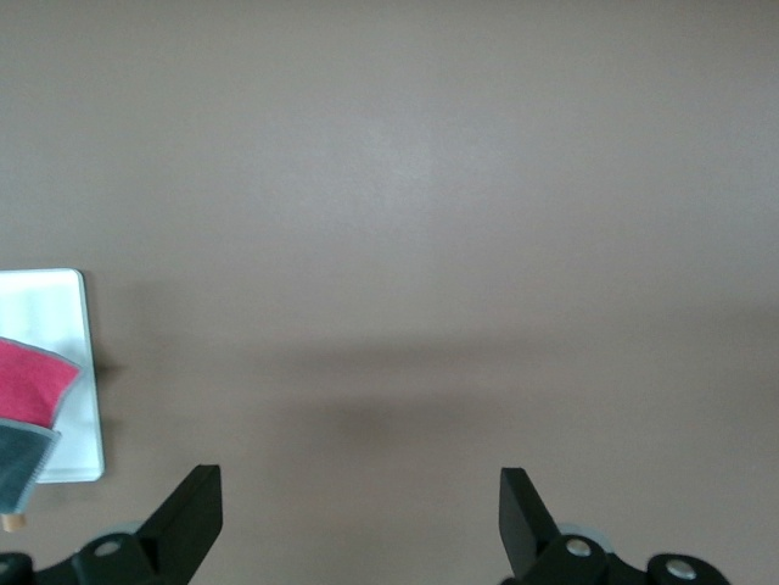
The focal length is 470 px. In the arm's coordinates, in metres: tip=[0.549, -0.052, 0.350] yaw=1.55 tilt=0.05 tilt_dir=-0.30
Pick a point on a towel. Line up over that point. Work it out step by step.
Towel: pixel (37, 377)
Going straight down, the gripper lands at: (388, 310)
Gap right in the image ≈ -0.337 m
Gap up in the image ≈ -0.044 m
Image right, in the arm's axes = (cos(yaw), sin(yaw)) = (cos(1.55), sin(1.55)) = (0.021, 1.000)
Image up, in the arm's axes = (-sin(yaw), cos(yaw)) = (-1.000, 0.021)
Move = gap right × image right + gap up × image up = -0.337 × (0.021, 1.000) + (-0.044) × (-1.000, 0.021) = (0.037, -0.338) m
Goal = tip + move = (0.549, -0.052) + (0.037, -0.338) = (0.586, -0.390) m
Length of the move = √(0.037² + (-0.338)²) = 0.340 m
Already lined up (within 0.02 m)? 0.340 ≥ 0.02, so no
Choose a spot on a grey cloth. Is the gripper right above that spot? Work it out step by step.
Grey cloth: pixel (28, 444)
Going straight down, the gripper lands at: (388, 310)
Gap right in the image ≈ -0.336 m
Gap up in the image ≈ -0.102 m
Image right, in the arm's axes = (cos(yaw), sin(yaw)) = (cos(1.55), sin(1.55)) = (0.021, 1.000)
Image up, in the arm's axes = (-sin(yaw), cos(yaw)) = (-1.000, 0.021)
Move = gap right × image right + gap up × image up = -0.336 × (0.021, 1.000) + (-0.102) × (-1.000, 0.021) = (0.095, -0.338) m
Goal = tip + move = (0.549, -0.052) + (0.095, -0.338) = (0.644, -0.390) m
Length of the move = √(0.095² + (-0.338)²) = 0.351 m
Lined up (within 0.02 m)? 0.351 ≥ 0.02, so no
